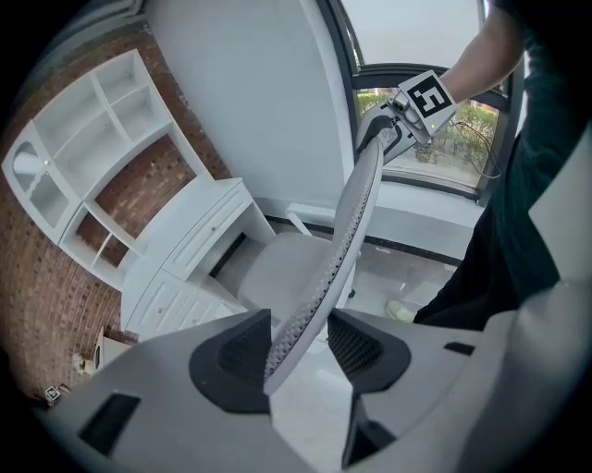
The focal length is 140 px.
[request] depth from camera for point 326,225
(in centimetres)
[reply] 123.1cm
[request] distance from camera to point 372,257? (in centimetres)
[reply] 102.7cm
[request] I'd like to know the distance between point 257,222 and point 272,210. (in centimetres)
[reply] 41.1cm
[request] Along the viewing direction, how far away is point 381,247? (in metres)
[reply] 1.049m
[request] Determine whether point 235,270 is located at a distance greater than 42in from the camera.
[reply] Yes
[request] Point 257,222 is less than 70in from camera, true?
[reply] Yes
